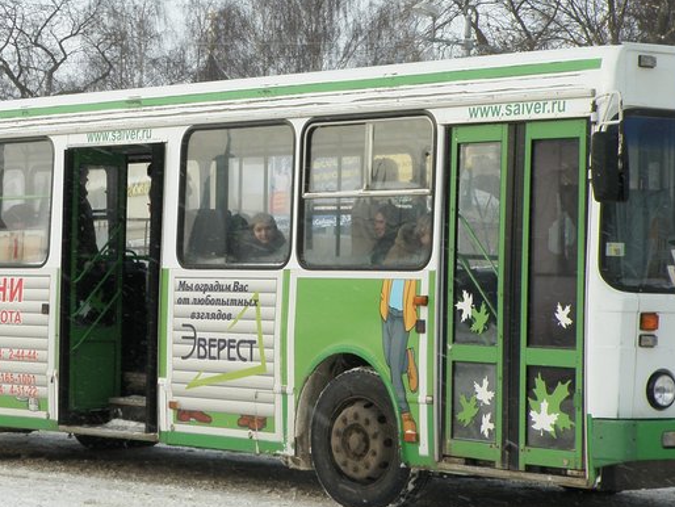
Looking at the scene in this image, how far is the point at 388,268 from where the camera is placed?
11894 millimetres

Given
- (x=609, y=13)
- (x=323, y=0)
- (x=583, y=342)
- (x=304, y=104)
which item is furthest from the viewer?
(x=323, y=0)

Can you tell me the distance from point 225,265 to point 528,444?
3.03m

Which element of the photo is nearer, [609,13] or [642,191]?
[642,191]

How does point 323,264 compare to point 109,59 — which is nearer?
point 323,264

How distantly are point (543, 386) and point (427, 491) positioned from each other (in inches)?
100

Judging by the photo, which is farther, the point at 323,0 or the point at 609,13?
the point at 323,0

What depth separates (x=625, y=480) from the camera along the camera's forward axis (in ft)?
34.6

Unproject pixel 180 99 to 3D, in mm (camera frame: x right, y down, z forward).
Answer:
(-1147, -1127, 13595)

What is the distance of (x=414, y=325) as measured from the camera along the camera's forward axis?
1167cm

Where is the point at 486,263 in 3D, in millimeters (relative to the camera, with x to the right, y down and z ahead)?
(901, 59, 11277)

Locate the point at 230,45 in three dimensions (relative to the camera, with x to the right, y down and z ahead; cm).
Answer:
(-295, -573, 5117)

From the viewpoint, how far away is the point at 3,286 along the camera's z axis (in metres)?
14.9

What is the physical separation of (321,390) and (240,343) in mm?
791

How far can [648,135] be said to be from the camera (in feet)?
35.3

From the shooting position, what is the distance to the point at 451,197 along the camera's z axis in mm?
11516

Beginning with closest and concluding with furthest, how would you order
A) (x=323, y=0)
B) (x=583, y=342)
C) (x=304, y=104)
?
(x=583, y=342)
(x=304, y=104)
(x=323, y=0)

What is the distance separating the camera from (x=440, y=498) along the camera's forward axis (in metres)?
12.9

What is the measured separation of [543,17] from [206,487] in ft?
87.7

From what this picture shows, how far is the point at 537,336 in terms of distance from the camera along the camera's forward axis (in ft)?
35.9

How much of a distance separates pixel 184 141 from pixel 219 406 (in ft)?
6.42

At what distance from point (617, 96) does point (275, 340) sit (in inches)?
127

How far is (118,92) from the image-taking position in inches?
570
